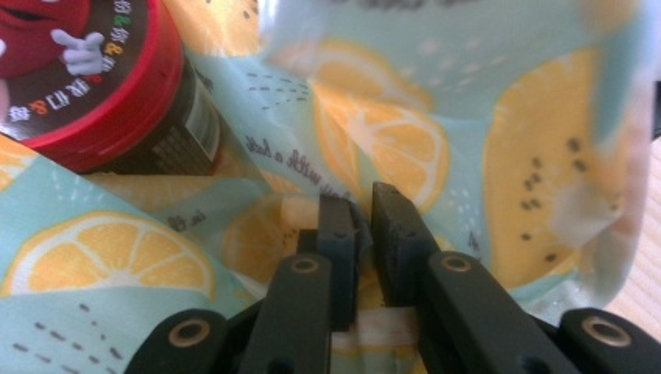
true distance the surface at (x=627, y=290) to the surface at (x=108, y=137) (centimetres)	22.1
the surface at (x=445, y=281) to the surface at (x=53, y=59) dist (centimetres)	9.8
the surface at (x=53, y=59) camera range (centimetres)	7.8
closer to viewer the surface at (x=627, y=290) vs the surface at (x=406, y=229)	surface at (x=406, y=229)
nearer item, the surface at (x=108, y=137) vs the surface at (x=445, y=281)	surface at (x=445, y=281)
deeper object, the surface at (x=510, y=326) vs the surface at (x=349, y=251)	surface at (x=349, y=251)
